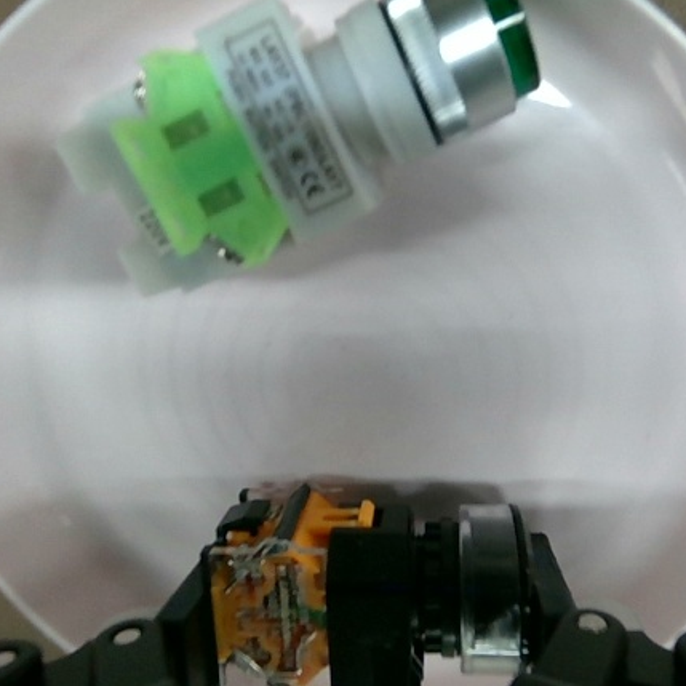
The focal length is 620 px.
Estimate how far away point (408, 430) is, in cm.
14.6
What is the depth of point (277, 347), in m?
0.140
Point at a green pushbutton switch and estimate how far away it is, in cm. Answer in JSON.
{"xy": [312, 123], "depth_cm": 9.8}
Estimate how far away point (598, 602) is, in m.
0.149
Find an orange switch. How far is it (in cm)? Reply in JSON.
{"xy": [317, 610], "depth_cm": 12.3}
